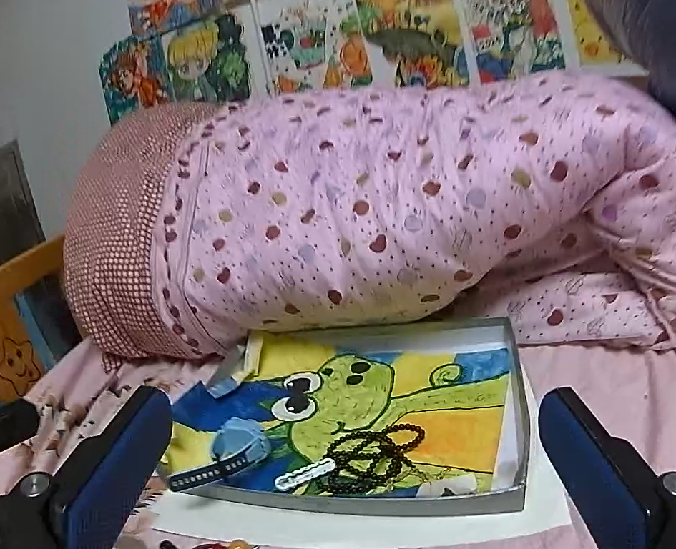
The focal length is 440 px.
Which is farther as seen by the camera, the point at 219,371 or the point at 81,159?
the point at 81,159

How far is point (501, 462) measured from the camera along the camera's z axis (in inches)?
13.39

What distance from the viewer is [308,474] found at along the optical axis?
382 mm

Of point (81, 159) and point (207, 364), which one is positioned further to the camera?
point (81, 159)

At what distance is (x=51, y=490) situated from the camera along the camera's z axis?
0.211 feet

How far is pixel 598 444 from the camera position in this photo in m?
0.077

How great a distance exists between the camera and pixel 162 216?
582 millimetres

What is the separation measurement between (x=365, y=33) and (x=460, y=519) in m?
1.115

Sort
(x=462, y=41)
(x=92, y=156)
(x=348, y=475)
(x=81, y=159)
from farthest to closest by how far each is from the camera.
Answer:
1. (x=81, y=159)
2. (x=462, y=41)
3. (x=92, y=156)
4. (x=348, y=475)

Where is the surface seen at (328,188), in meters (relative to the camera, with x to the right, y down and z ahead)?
(-0.011, -0.098, 0.497)

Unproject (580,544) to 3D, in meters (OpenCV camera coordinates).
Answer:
(0.170, 0.195, 0.236)

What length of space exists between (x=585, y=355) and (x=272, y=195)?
410mm

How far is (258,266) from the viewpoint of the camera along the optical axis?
49.5 cm

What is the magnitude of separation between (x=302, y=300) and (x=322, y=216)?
0.096 metres

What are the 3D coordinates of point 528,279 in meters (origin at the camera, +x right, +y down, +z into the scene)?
(0.227, 0.007, 0.490)

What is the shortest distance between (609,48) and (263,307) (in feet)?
3.861

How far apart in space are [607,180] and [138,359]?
71.0cm

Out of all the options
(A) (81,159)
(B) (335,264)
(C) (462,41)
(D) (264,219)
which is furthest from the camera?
(A) (81,159)

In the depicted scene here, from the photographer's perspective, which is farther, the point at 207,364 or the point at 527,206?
the point at 207,364

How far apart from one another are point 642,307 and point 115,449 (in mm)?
488

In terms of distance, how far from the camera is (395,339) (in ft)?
1.752

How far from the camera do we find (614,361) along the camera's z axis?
0.394 m

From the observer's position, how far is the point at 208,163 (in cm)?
60.2
